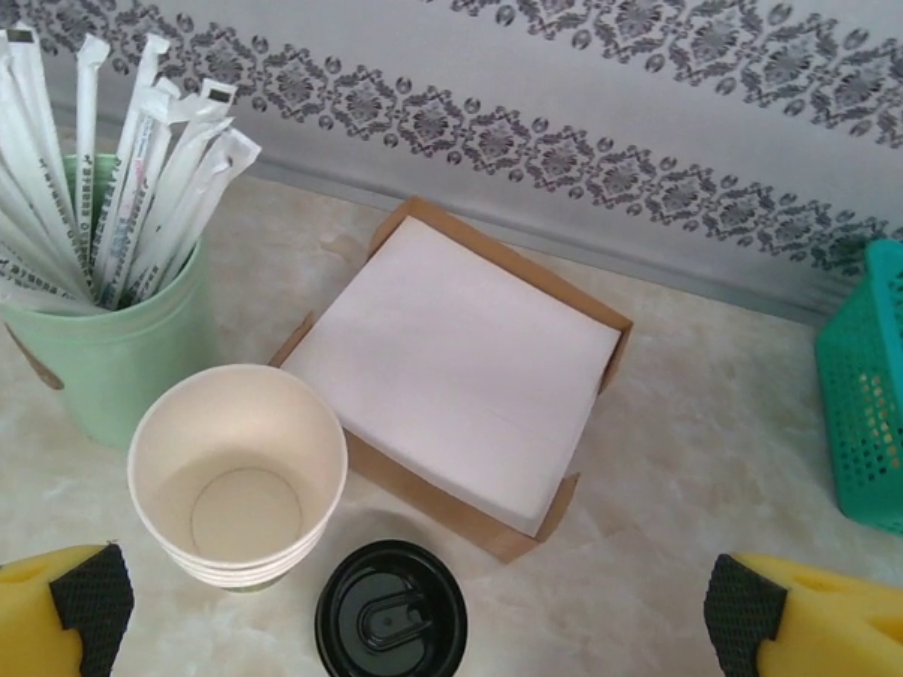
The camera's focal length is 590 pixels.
Q1. In this picture, the black lid is left of the gripper or right?
1: left
2: right
A1. 1

Q2. How far must the arm move sideways so the gripper is aligned with the brown cup carrier at (50, 378)?
1: right 7.8 inches
2: left 7.8 inches
A2. 2

Q3. Which one is closer to the fingertips here, the paper cup at (238, 453) or the white napkin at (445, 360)?
1: the white napkin
2: the paper cup
A3. 2

Q4. What forward distance along the approach axis separates the fingertips from the black lid?
1: 11.2 inches
2: 17.0 inches
3: 7.3 inches
4: 26.0 inches
A4. 3

Q5. Give the along-axis distance from the fingertip plane to the brown cup carrier at (50, 378).
1: 4.2 inches
2: 8.2 inches
3: 15.7 inches
A5. 2

